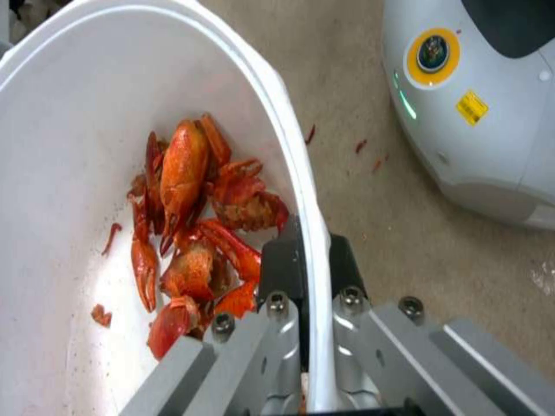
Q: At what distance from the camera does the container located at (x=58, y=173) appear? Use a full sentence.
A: The container located at (x=58, y=173) lies at roughly 0.186 m from the camera.
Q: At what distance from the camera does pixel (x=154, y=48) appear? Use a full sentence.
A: Pixel (x=154, y=48) lies at roughly 0.155 m from the camera.
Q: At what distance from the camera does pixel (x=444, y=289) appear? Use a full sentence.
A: Pixel (x=444, y=289) lies at roughly 0.669 m from the camera.
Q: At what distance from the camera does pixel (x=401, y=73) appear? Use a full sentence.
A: Pixel (x=401, y=73) lies at roughly 0.552 m from the camera.
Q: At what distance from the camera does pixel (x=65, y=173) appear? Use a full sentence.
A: Pixel (x=65, y=173) lies at roughly 0.188 m from the camera.
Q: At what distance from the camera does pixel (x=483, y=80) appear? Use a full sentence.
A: Pixel (x=483, y=80) lies at roughly 0.473 m from the camera.
